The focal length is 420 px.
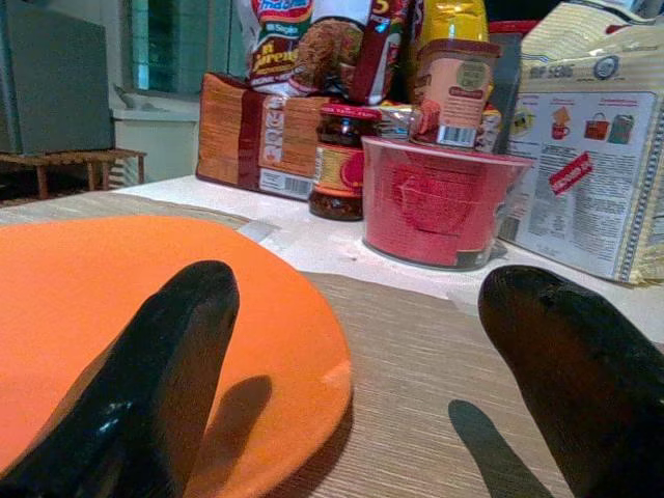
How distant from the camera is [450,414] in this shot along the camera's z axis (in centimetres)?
14.5

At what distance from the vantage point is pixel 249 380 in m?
0.134

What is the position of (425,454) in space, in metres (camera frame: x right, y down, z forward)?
(0.029, 0.063, 0.125)

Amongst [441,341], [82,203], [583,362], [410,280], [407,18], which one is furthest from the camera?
[407,18]

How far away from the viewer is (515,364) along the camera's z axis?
91 millimetres

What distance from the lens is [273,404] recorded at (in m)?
0.122

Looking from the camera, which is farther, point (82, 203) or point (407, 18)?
point (407, 18)

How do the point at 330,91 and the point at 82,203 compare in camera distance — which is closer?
the point at 82,203

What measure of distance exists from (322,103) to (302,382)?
0.363 metres

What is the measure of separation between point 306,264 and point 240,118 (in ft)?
0.830

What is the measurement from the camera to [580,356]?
69mm

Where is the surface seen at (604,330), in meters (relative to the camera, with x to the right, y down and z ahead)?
(0.045, 0.014, 0.067)

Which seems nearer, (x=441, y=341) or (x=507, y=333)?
(x=507, y=333)

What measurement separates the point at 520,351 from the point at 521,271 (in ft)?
0.055

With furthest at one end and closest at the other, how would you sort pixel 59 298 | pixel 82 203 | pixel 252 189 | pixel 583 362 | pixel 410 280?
1. pixel 252 189
2. pixel 82 203
3. pixel 410 280
4. pixel 59 298
5. pixel 583 362

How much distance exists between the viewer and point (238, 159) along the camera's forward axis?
0.483 meters

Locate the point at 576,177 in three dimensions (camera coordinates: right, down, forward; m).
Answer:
(0.198, -0.055, 0.335)

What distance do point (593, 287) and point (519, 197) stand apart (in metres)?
0.111

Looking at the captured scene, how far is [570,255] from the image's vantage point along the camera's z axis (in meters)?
0.350

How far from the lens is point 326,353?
0.144 metres

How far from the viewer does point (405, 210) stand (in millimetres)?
299

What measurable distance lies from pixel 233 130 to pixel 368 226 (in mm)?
230

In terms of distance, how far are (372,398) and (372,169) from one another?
7.92 inches
